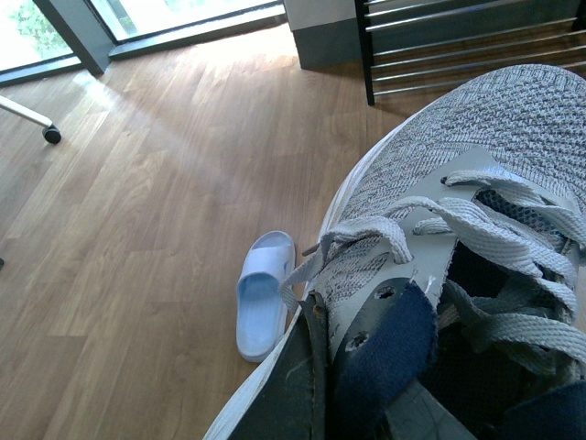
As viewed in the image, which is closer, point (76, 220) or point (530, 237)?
point (530, 237)

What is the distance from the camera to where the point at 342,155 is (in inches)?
33.14

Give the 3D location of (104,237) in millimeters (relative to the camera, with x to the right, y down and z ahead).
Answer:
(-471, 31, 913)

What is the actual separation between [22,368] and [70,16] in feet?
3.784

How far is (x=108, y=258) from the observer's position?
2.838ft

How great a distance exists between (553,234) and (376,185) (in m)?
0.062

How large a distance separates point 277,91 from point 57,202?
0.729 meters

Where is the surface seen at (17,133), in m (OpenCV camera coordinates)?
(-1.083, -0.363, 1.427)

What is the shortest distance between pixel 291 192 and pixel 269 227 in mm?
98

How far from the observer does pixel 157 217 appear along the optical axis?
2.957 feet

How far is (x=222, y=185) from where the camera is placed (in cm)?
90.1

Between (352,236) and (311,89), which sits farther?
(311,89)

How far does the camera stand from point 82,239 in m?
0.931

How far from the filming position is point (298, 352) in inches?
2.82

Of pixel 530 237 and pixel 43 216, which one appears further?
pixel 43 216

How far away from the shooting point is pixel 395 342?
2.74 inches

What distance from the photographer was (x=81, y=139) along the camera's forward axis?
1.248m

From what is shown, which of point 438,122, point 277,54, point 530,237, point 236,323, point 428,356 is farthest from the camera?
point 277,54

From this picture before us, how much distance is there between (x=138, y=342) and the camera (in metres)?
0.708

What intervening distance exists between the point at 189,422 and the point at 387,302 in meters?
0.626

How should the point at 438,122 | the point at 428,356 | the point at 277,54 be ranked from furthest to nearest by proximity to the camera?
the point at 277,54
the point at 438,122
the point at 428,356

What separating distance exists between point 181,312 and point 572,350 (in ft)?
2.329

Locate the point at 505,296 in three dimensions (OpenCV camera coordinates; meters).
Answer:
(0.064, 0.021, 0.109)
